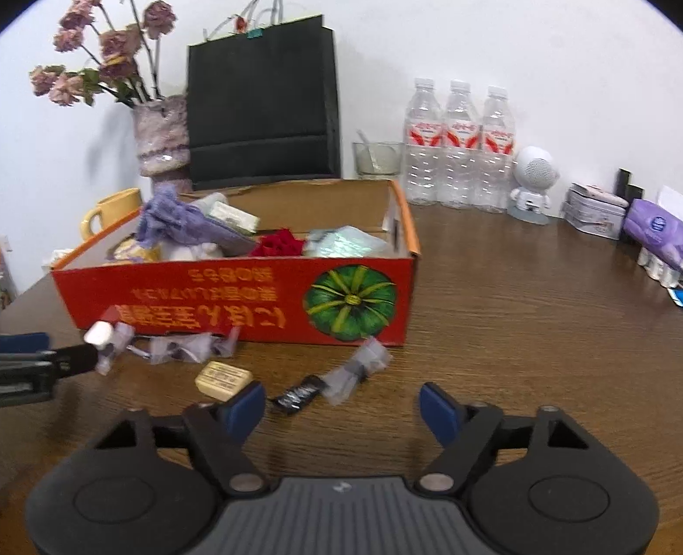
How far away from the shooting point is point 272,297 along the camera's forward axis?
208 mm

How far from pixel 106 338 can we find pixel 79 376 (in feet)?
0.139

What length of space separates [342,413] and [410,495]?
0.435 feet

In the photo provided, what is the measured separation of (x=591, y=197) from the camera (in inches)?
17.20

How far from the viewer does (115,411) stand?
16.8cm

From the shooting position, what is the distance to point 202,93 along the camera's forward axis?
1.469 feet

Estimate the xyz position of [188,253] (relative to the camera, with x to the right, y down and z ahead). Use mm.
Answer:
(-143, -25, 280)

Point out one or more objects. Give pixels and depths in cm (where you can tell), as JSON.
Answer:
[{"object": "white figurine", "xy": [532, 184], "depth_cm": 46.9}, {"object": "yellow block", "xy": [224, 379], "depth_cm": 18.4}, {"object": "clear wrapped candy", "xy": [357, 371]}, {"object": "black packet", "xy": [299, 394], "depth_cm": 18.1}, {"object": "red cardboard box", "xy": [211, 297], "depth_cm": 21.3}]

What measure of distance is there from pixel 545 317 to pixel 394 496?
26.5 centimetres

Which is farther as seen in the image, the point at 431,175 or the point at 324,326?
the point at 431,175

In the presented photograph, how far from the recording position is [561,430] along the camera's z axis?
0.225 ft

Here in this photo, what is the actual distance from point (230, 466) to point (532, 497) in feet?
0.202

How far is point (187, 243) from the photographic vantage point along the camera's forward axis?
11.10 inches

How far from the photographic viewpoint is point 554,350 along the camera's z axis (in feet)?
0.690

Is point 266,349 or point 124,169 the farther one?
point 124,169

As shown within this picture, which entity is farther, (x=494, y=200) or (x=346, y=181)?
(x=494, y=200)

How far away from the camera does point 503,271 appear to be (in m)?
0.326

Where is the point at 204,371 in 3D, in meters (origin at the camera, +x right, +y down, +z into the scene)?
(-0.089, 0.059, 0.189)
